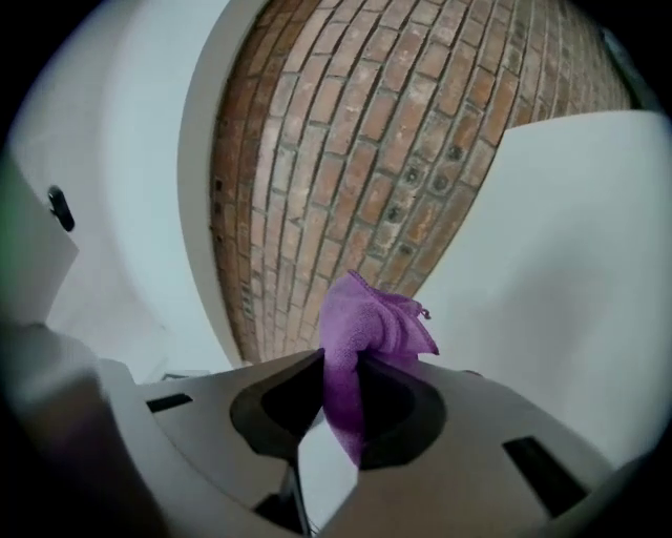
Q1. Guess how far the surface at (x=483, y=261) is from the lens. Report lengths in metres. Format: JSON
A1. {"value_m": 0.227}

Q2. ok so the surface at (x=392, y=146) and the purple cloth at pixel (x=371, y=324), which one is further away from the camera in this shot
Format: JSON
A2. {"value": "surface at (x=392, y=146)"}

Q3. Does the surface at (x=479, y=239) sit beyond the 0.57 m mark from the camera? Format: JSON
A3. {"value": false}

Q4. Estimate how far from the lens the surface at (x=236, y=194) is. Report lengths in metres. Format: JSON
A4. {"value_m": 0.398}

